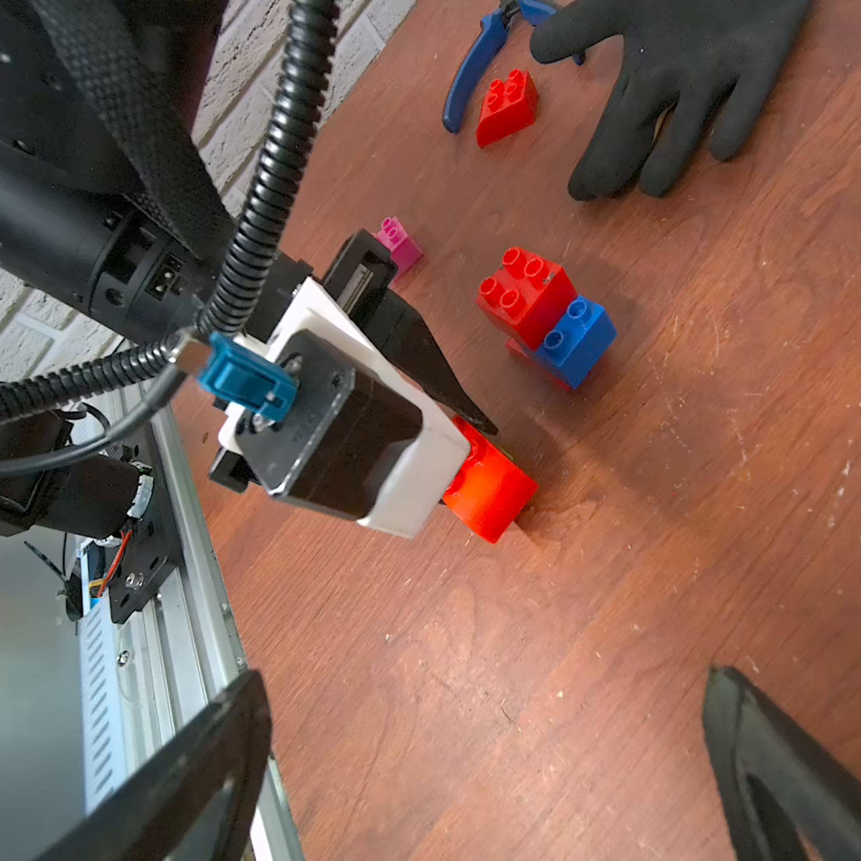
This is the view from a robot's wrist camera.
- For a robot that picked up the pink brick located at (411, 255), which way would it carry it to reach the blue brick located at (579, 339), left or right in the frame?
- right
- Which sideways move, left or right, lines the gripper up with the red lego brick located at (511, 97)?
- right
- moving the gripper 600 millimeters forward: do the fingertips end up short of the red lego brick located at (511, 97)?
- no
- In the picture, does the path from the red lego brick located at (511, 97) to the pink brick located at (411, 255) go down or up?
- down
